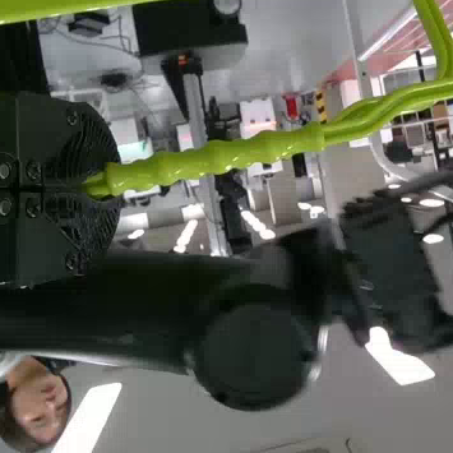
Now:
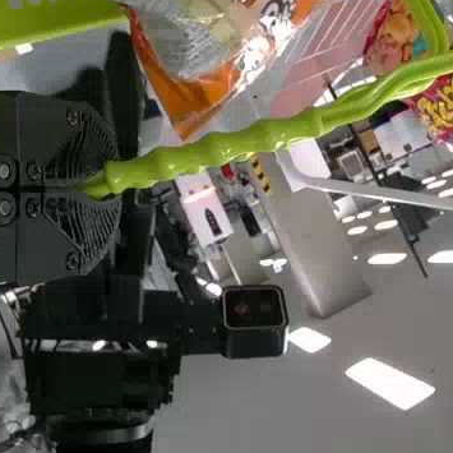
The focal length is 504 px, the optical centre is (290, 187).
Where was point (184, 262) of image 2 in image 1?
[231, 189]
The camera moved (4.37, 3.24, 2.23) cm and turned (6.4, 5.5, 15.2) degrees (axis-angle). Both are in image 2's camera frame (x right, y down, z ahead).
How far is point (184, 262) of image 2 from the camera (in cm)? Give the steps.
Match in image 1: (231, 189)
Lens distortion: small
Without the rotation = (231, 189) rotated by (-6.4, -5.5, -15.2) degrees = (191, 268)
Shift in x = 191 - 184 = 7 px, too small to triangulate
Depth by eye: about 268.7 cm
